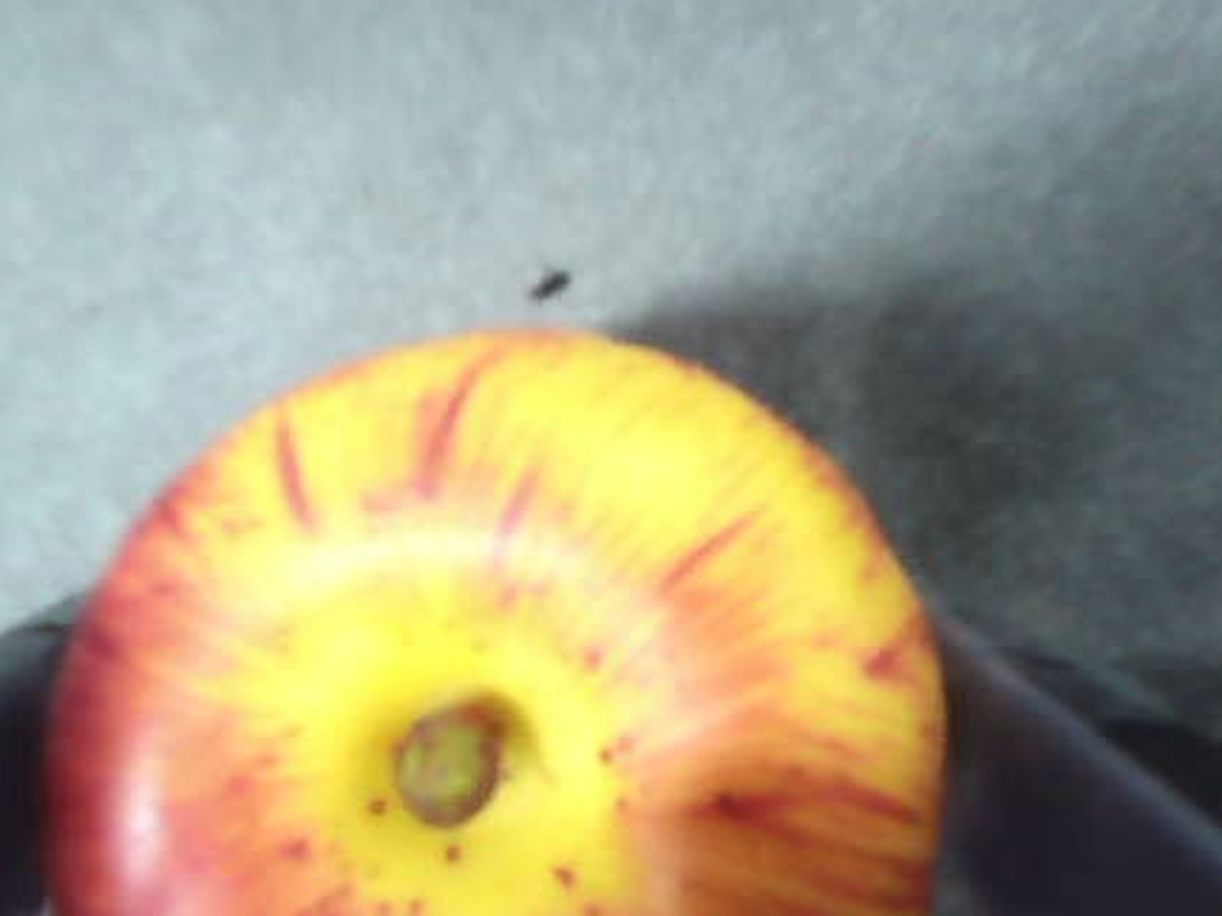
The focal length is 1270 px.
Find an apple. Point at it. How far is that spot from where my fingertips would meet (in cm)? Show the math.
Where the fingertips would meet: pixel (514, 617), depth ≈ 13.4 cm
Apple: pixel (508, 645), depth ≈ 8.3 cm
Ahead = object depth − fingertip depth = 8.3 − 13.4 = -5.1 cm
Right of the fingertips ≈ 0.0 cm
Down from the fingertips ≈ -0.8 cm
Distance = √(ahead² + right² + down²) = √((-5.1)² + 0.0² + (-0.8)²) = 5.2 cm
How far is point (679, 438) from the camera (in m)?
0.086
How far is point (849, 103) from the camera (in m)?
0.148
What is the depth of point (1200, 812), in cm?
8.8
